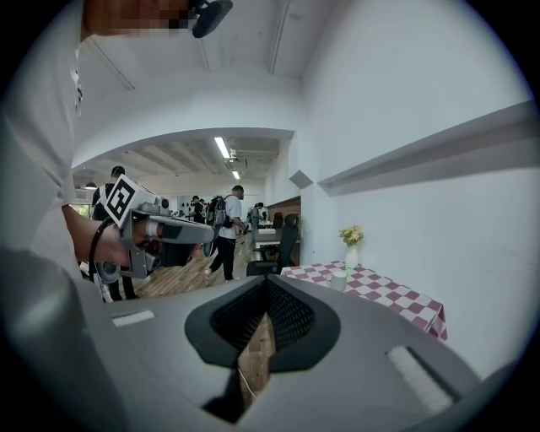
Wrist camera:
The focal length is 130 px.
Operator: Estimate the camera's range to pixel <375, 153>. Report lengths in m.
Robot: approx. 0.550 m
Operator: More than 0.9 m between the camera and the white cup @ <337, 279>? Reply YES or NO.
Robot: NO
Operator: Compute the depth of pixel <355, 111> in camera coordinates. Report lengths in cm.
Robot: approx. 62.0 cm
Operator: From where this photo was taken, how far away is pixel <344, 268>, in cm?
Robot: approx. 83.1 cm
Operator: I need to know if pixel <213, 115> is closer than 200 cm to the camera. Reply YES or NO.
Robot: YES
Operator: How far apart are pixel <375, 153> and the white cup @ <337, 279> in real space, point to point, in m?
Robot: approx. 0.719 m
